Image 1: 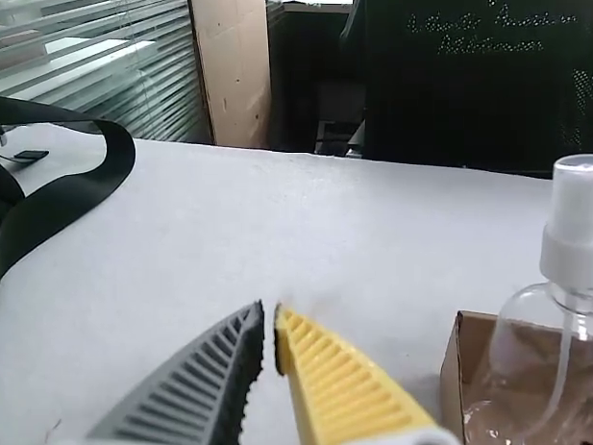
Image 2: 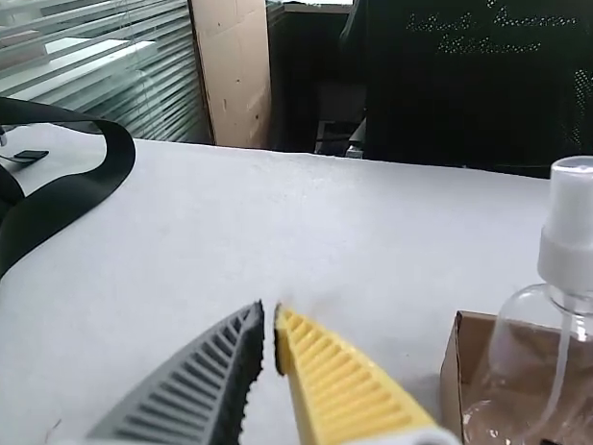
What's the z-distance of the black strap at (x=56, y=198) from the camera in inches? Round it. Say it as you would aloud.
twelve inches
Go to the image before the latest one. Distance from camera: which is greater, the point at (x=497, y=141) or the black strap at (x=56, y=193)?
the point at (x=497, y=141)
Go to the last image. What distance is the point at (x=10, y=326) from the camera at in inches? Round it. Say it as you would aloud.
ten inches
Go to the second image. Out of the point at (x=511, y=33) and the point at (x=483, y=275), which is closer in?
the point at (x=483, y=275)
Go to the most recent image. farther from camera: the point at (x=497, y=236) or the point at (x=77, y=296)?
the point at (x=497, y=236)
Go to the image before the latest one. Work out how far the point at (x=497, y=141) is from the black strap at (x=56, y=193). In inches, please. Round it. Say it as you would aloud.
eighteen inches
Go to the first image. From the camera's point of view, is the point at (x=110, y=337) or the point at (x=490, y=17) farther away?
the point at (x=490, y=17)
